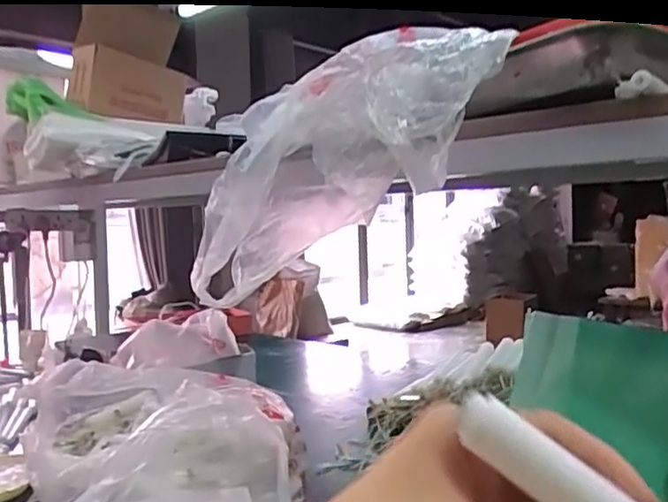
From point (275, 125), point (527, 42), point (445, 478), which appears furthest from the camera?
point (275, 125)

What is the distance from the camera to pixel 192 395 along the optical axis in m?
0.546

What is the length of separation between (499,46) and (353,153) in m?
0.173

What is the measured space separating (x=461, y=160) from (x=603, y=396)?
25.1 centimetres

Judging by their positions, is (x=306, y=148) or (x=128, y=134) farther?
(x=128, y=134)

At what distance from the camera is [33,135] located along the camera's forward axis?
1060 mm

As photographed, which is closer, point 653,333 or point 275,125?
point 653,333

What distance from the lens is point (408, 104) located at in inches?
18.22

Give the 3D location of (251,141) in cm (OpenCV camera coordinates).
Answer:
(-8.5, -11.2, 64.6)

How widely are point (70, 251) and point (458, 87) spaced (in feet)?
5.352

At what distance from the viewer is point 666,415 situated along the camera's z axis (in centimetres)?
53.7

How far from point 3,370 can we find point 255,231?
1140 mm

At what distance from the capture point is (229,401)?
1.803ft

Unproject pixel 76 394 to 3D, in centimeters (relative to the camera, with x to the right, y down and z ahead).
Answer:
(-33.2, 18.5, 81.0)

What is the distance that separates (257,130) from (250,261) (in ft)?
0.454

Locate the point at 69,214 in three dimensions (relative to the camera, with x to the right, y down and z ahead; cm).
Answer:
(-72.6, -10.1, 172.4)

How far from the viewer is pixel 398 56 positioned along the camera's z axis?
1.594 ft

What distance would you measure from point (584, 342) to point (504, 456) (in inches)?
15.38

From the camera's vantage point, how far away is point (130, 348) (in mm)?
1086

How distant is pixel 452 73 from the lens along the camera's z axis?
450 mm

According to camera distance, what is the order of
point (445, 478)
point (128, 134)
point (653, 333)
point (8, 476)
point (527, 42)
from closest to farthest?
point (445, 478) → point (527, 42) → point (653, 333) → point (8, 476) → point (128, 134)

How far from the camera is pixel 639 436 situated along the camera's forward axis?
1.785 feet

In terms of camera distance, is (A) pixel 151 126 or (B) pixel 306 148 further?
(A) pixel 151 126
